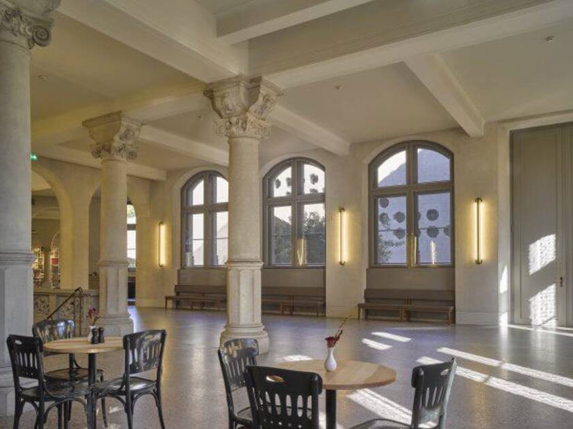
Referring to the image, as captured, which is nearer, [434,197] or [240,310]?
[240,310]

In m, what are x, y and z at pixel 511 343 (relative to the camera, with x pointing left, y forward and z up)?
(-3.75, 9.52, -2.16)

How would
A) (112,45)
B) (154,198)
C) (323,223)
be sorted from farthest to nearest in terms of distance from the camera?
(154,198) > (323,223) > (112,45)

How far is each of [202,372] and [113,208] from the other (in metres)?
4.44

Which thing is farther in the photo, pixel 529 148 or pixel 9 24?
pixel 529 148

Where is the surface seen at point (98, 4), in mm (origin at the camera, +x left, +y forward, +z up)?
(1934, 5609, 2159)

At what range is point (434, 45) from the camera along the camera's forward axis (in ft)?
22.8

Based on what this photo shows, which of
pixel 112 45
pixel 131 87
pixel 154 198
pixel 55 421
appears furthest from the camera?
pixel 154 198

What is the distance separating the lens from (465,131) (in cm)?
1262

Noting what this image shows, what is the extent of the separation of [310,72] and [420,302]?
738 centimetres

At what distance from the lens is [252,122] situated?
8.28 meters

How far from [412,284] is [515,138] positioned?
404 centimetres

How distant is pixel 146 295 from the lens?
1790 cm

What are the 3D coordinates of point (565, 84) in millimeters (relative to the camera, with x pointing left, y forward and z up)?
(-4844, 9969, 2261)

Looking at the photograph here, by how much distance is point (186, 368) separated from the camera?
22.8 feet

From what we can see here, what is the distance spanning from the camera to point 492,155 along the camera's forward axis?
40.6 feet

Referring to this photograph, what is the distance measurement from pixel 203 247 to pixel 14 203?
12565mm

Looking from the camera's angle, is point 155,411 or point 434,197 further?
point 434,197

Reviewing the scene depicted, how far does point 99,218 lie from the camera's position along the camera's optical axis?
24436 millimetres

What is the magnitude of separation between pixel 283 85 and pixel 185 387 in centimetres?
465

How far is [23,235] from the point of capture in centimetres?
484

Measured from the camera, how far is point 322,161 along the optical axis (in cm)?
1466

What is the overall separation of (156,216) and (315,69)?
452 inches
